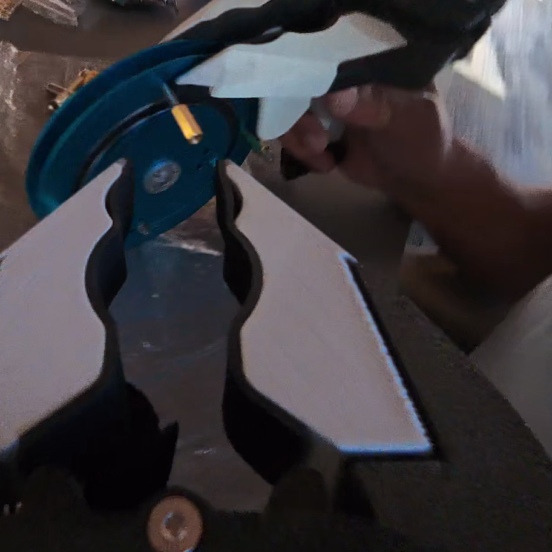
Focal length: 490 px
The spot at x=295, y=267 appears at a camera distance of 9.6 cm.
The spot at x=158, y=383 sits 22.9 cm from the camera.
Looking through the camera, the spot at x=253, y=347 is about 8.0 cm away.
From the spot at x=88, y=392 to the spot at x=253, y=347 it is 2.6 cm.
